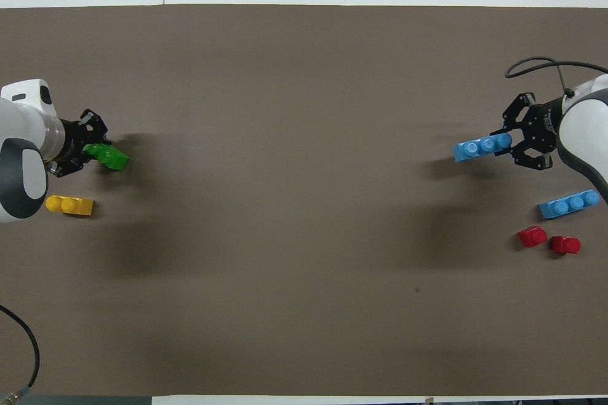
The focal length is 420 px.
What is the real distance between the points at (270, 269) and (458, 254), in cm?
37.7
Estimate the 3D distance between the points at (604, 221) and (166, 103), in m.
0.925
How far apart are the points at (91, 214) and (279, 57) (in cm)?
49.7
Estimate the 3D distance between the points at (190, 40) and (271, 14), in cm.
17.9
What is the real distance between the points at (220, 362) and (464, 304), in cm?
49.2
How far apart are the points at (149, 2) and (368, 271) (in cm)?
73.3
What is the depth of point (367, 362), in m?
0.818
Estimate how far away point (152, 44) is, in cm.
88.8
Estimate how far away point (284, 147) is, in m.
0.870
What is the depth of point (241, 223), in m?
0.849
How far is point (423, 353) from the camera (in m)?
0.817
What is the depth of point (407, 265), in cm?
84.1
